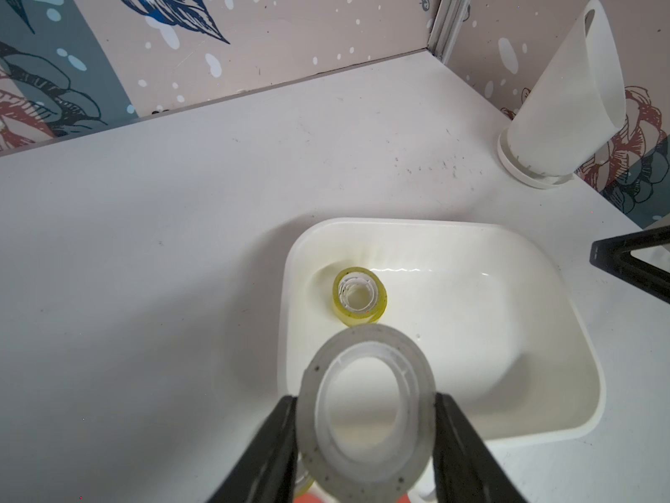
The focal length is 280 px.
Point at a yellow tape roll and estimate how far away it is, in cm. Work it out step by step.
Position in the image: (359, 290)
Edge pixels: (333, 300), (385, 290)
Span in pixels = √((385 - 333)² + (300 - 290)²) = 53 px
Real span ≈ 4.7 cm
Distance = focal length × real span / span in pixels = 280 × 4.7 / 53 = 24.8 cm
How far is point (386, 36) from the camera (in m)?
0.550
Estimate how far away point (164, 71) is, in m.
0.369
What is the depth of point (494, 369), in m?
0.269
